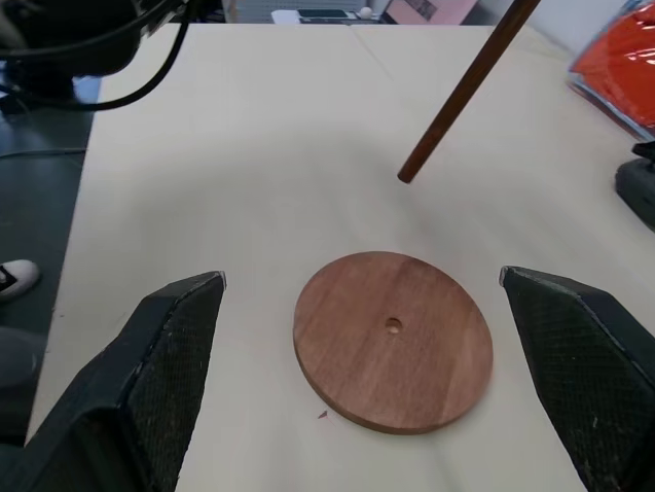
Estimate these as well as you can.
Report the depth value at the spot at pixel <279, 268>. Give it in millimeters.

318 millimeters

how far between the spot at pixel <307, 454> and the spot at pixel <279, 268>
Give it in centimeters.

13.8 centimeters

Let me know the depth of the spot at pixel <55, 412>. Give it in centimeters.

5.5 centimeters

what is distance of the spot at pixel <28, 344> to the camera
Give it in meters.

0.368 meters

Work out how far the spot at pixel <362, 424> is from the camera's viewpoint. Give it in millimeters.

241 millimeters

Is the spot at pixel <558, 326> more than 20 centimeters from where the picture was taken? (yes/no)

no

